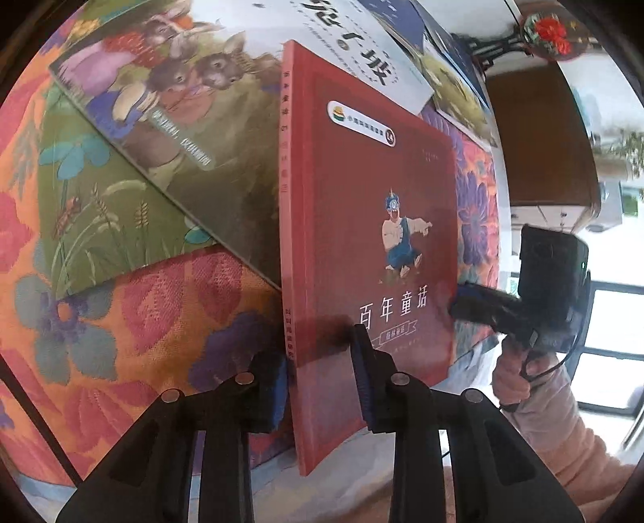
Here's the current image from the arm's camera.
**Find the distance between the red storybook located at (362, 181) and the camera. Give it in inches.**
4.7 in

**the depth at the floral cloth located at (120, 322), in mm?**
73 mm

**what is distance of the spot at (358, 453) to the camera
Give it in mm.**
164 mm

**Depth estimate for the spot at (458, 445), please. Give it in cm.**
5.2 cm

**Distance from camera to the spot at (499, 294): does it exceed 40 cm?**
No

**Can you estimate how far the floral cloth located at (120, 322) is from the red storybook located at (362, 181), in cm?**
12.8 cm

